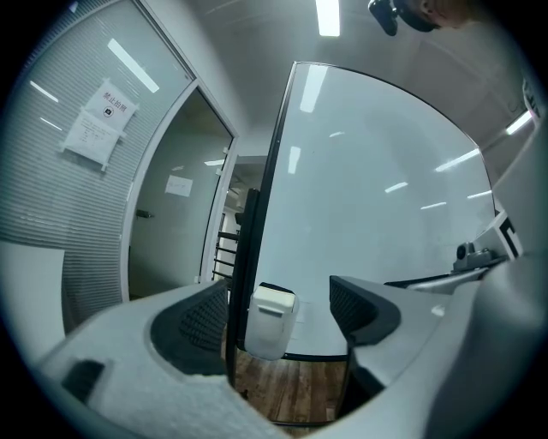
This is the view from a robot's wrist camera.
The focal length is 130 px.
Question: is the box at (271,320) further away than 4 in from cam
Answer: Yes

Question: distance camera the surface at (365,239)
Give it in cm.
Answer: 21.2 cm

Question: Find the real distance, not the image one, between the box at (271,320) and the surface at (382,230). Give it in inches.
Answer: 9.7 in

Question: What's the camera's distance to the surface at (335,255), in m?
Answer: 0.214 m

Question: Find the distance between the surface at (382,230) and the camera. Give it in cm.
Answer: 21.0 cm

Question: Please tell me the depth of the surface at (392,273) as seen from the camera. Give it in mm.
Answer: 195 mm

